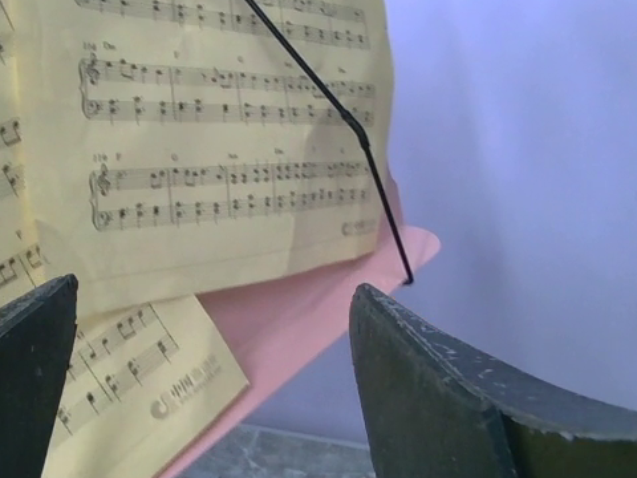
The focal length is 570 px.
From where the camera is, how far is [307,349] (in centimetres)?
26.5

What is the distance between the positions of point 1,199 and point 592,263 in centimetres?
58.9

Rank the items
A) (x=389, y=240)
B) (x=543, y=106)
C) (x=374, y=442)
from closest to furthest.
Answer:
(x=374, y=442) < (x=389, y=240) < (x=543, y=106)

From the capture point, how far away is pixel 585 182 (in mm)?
595

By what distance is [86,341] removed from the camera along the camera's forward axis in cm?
20.1

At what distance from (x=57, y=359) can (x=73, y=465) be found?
0.271 ft

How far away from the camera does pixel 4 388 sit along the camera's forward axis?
0.317 ft

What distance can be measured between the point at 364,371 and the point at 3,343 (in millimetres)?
78

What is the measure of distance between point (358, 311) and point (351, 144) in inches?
7.17

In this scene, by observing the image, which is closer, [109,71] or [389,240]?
[109,71]

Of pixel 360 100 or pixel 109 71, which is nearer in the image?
pixel 109 71

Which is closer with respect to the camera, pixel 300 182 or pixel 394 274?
pixel 300 182

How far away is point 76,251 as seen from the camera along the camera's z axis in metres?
0.20

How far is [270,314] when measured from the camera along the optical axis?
278 millimetres

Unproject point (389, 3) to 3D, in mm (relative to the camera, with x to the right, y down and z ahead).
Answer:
(69, -236, 582)

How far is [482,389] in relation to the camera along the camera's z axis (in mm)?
84

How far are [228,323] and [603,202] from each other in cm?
46.8

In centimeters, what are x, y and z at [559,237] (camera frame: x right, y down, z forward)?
(24.3, -0.3, 62.5)

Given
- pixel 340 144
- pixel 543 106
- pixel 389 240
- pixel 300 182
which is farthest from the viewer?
pixel 543 106

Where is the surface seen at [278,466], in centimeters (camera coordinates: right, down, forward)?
(-5.7, 30.7, 77.9)

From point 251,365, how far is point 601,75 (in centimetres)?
46.0

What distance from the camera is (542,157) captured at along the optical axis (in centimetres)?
59.8

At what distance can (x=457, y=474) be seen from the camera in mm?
82
